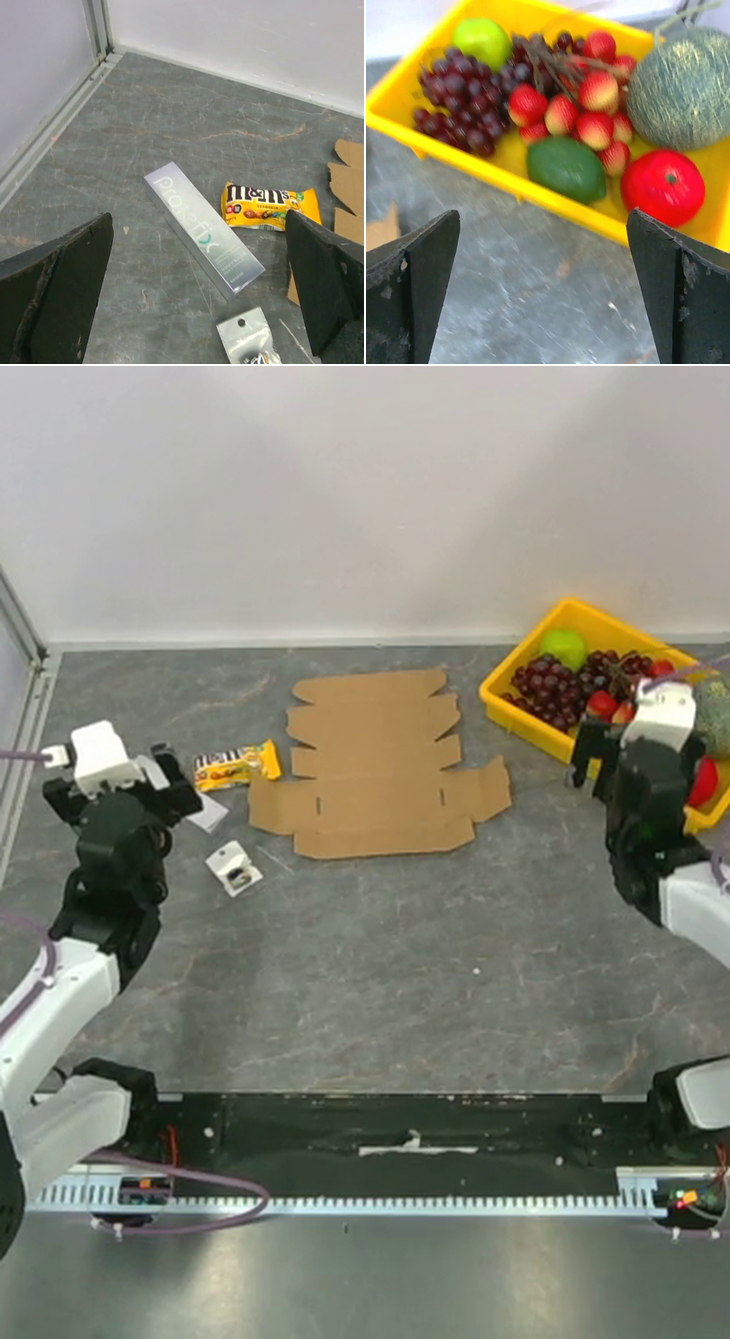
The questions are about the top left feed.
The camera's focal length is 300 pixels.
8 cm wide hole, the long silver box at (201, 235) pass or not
Yes
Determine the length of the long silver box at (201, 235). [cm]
16.7 cm or so.
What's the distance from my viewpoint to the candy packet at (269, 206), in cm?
Roughly 35.6 cm.
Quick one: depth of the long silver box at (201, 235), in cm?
Looks like 32.2 cm.
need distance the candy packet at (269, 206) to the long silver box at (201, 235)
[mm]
My estimate is 91 mm.
